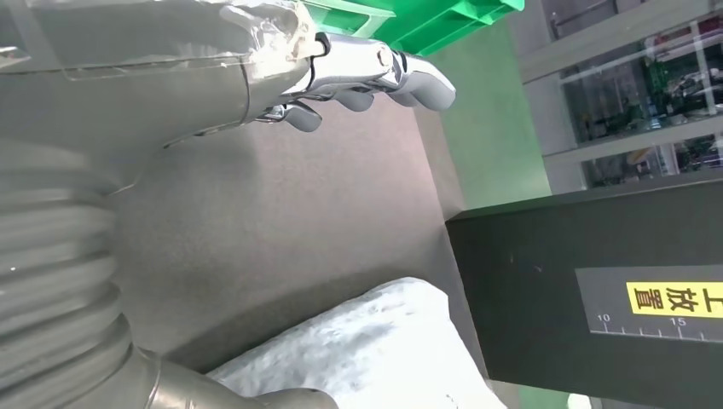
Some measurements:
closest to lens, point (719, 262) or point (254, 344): Point (254, 344).
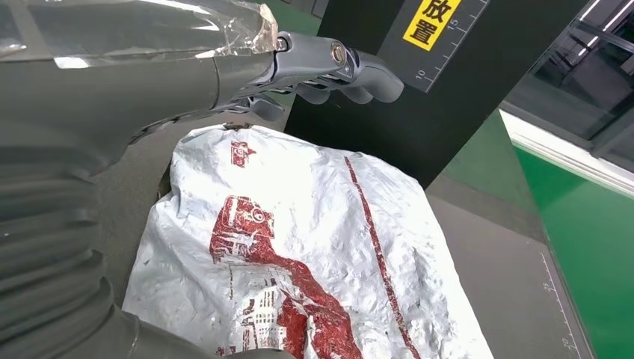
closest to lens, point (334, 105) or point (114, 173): Point (114, 173).
